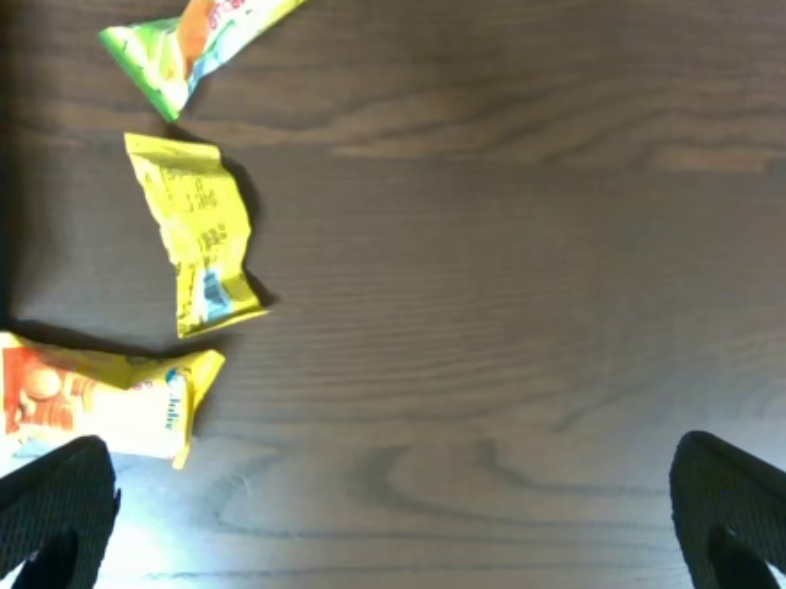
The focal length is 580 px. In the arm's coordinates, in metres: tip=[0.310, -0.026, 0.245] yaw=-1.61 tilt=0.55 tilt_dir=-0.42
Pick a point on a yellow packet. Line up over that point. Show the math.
Yellow packet: pixel (185, 180)
Where the gripper would land: (288, 355)
Gap right in the picture ≈ -0.058 m
Gap up in the picture ≈ 0.096 m
Picture right, in the arm's axes = (cos(yaw), sin(yaw)) = (cos(-1.61), sin(-1.61)) = (-0.039, -0.999)
Picture up, in the arm's axes = (-sin(yaw), cos(yaw)) = (0.999, -0.039)
Move = gap right × picture right + gap up × picture up = -0.058 × (-0.039, -0.999) + 0.096 × (0.999, -0.039) = (0.098, 0.054) m
Goal = tip + move = (0.310, -0.026) + (0.098, 0.054) = (0.408, 0.028) m
Length of the move = √(0.098² + 0.054²) = 0.112 m
Lined up to begin with (within 0.02 m)? 0.112 ≥ 0.02, so no
